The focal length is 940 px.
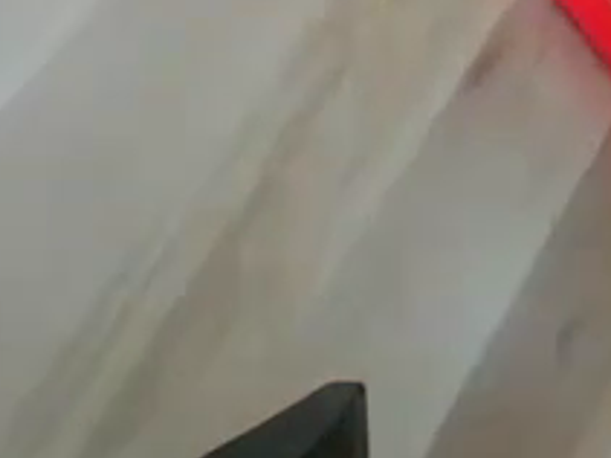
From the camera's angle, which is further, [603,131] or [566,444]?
[603,131]

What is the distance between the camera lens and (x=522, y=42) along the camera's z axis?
270 millimetres

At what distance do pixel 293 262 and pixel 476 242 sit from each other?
48mm

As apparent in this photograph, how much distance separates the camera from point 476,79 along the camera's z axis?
265 mm

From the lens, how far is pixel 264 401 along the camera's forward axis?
0.233m

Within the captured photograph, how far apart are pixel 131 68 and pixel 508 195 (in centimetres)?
10.3

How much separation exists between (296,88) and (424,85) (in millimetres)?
35

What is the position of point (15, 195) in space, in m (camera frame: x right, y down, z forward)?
(-0.067, -0.008, 0.245)

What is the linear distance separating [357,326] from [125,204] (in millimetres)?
64

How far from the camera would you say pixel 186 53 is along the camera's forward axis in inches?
10.25

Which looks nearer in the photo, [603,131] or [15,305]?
[15,305]

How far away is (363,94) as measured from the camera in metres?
0.260

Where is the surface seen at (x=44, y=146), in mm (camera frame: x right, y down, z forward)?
(-61, -20, 249)

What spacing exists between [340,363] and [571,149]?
90 millimetres

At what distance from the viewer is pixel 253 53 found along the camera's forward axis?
0.262 m

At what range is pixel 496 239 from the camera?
0.821ft

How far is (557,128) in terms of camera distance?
0.858 ft

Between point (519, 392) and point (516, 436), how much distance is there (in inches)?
0.44

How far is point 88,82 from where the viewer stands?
255mm

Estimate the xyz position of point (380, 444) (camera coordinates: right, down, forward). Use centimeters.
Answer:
(1.9, 5.3, 23.1)
